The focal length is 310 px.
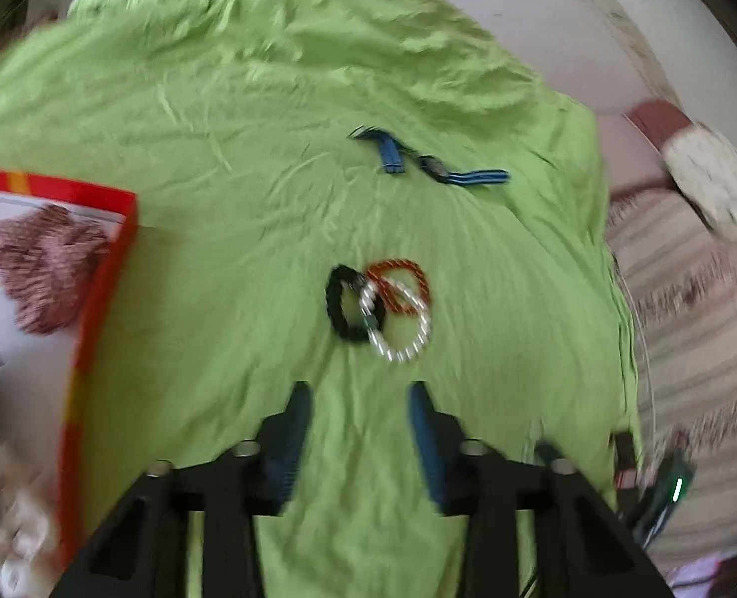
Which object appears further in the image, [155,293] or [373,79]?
[373,79]

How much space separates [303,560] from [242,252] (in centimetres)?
19.5

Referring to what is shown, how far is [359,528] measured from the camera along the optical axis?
0.145m

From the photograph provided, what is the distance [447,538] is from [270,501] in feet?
0.550

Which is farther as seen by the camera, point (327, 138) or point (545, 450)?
point (327, 138)

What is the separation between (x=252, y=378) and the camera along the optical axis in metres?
0.159

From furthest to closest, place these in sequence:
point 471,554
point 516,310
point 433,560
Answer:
point 516,310 → point 433,560 → point 471,554

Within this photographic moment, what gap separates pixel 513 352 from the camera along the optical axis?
279mm

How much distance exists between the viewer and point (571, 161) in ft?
1.292

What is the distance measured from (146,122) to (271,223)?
0.567 feet

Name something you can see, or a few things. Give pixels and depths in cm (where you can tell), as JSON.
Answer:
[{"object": "red-rimmed box", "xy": [114, 256], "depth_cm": 12.7}, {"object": "striped sofa", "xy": [701, 326]}, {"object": "blue striped watch", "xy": [436, 167], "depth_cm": 36.2}]

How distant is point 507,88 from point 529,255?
0.286m

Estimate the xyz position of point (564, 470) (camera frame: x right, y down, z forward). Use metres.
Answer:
(0.055, 0.047, 0.063)

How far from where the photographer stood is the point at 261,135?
0.243 m

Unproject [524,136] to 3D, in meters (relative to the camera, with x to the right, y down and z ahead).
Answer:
(0.263, -0.276, 0.416)

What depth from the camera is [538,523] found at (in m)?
0.055

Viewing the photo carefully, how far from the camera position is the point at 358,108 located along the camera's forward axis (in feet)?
1.086

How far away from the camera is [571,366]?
317 millimetres
